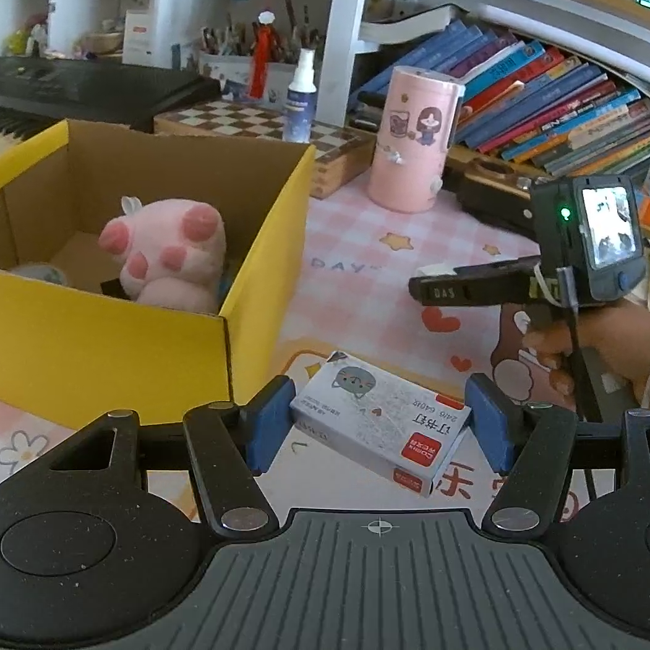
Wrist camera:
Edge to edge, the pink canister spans 79 mm.
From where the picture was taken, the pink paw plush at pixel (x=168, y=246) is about 258 mm away.
